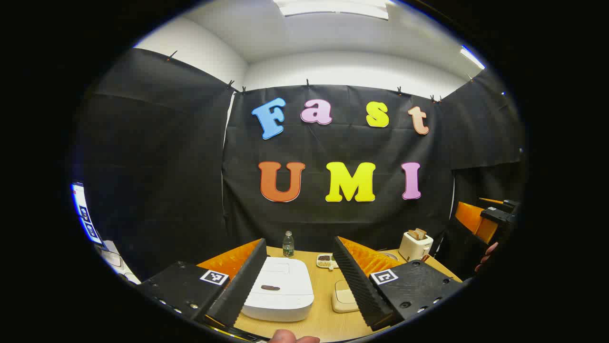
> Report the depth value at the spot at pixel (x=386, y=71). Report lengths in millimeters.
1052
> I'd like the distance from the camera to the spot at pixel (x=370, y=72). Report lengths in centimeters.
108.5
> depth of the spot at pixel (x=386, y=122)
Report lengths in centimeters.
91.9
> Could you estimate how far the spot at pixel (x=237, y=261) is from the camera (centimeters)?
9.1
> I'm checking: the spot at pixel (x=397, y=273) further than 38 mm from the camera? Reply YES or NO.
YES
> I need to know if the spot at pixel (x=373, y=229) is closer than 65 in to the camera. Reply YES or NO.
YES
